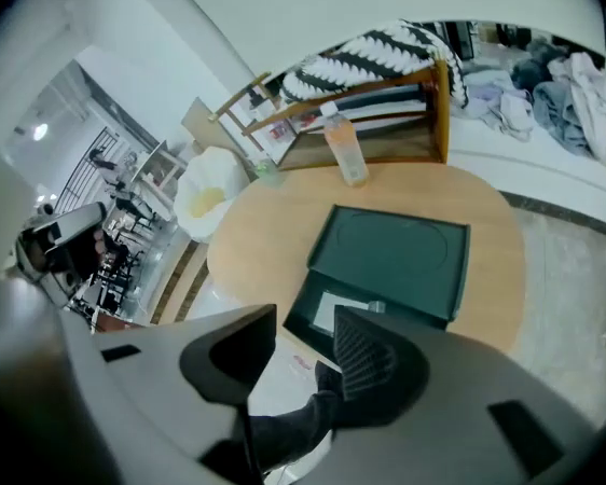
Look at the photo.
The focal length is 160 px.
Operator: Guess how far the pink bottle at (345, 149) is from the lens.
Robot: 0.314m
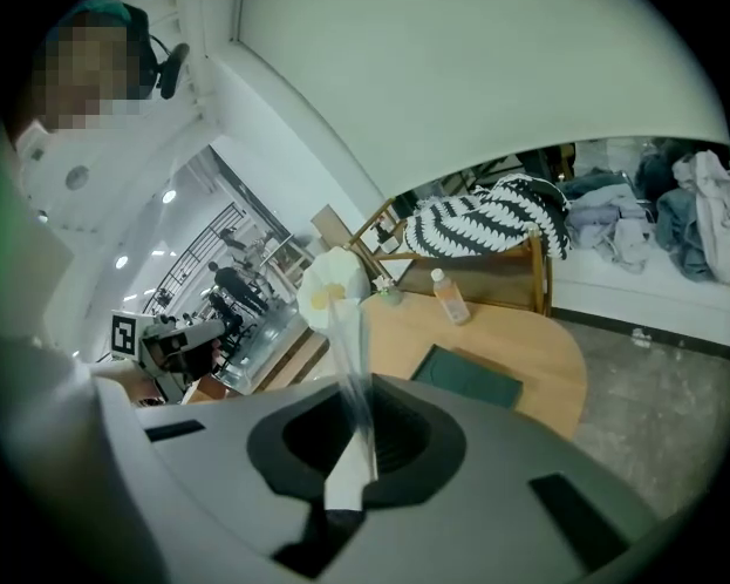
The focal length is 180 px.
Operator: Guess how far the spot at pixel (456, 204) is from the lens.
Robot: 0.566m
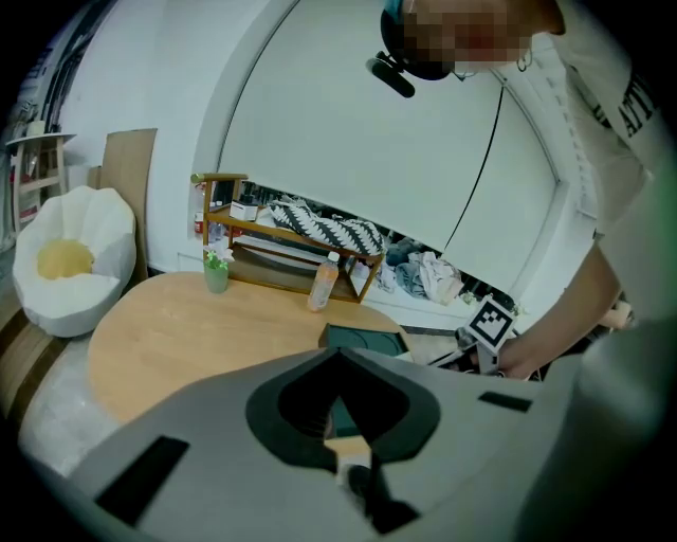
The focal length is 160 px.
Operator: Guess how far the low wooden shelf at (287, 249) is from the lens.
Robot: 1.082m
